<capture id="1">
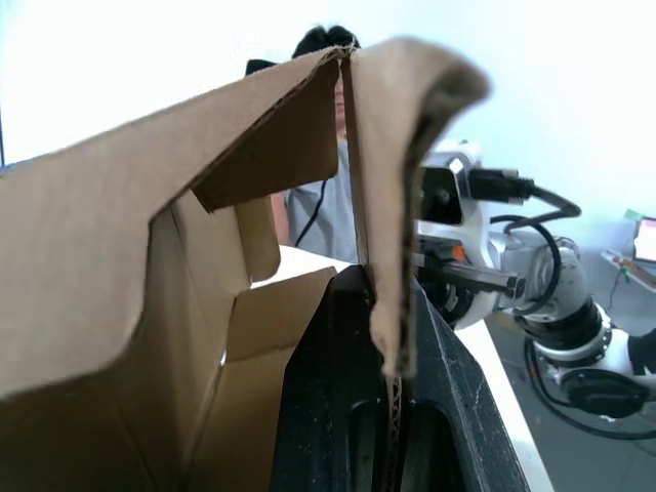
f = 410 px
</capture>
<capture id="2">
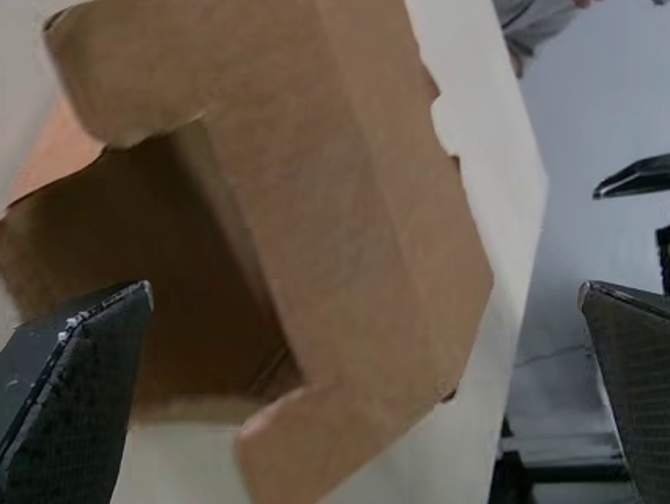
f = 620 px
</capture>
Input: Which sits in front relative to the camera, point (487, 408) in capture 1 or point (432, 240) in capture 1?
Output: That would be point (487, 408) in capture 1.
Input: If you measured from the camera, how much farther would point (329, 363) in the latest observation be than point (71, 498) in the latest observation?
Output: Approximately 5.2 cm.
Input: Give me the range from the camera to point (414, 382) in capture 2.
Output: Looks like 13.7 cm.
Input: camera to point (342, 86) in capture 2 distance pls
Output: Roughly 12.5 cm from the viewpoint.
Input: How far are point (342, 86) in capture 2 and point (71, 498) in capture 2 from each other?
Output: That's roughly 8.8 cm.
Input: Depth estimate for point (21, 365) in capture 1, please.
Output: It's 6.8 cm away.
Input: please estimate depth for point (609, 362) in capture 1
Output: Depth: 33.0 cm.
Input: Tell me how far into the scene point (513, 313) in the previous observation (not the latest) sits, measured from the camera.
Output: I'd estimate 29.9 cm.
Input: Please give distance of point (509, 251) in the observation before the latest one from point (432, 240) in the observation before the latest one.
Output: They're about 9.4 cm apart.
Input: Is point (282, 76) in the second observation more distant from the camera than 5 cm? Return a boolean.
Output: true
